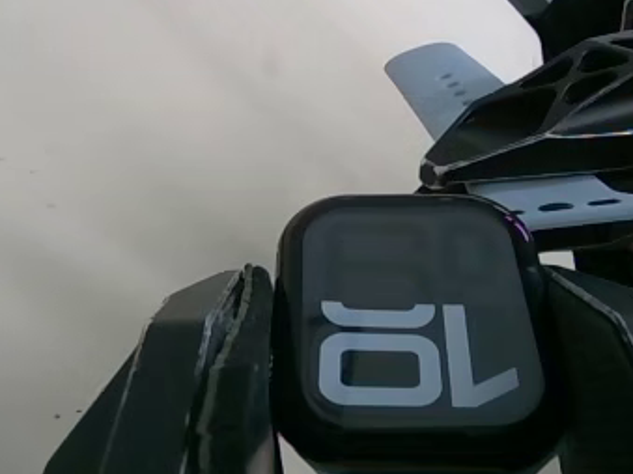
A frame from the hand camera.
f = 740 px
What distance is the surface at (x=587, y=443) from the camera at (centimetres)?
Answer: 8.0
how far is it the surface at (x=256, y=23) to the surface at (x=170, y=430)
(in centimetres)
Answer: 24.7
What's the depth of the surface at (x=495, y=389) in this frame (centimetres)?
Answer: 8.3
dist the surface at (x=587, y=443) to the surface at (x=626, y=340) (centimetres)?
Answer: 1.5
Find the depth of the surface at (x=452, y=150). (in centimetres)
Answer: 11.1
